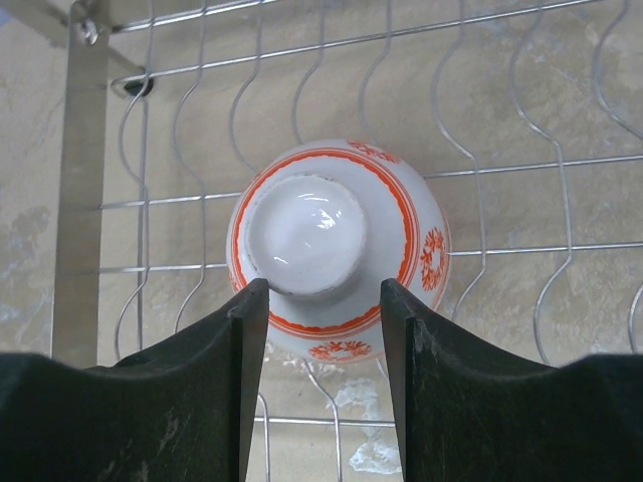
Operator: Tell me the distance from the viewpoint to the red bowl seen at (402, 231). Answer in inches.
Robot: Roughly 6.1 inches from the viewpoint.
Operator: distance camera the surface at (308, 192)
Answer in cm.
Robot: The depth is 14.9 centimeters.
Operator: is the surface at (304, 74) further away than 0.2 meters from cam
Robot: yes
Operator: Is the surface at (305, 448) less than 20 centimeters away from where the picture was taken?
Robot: no
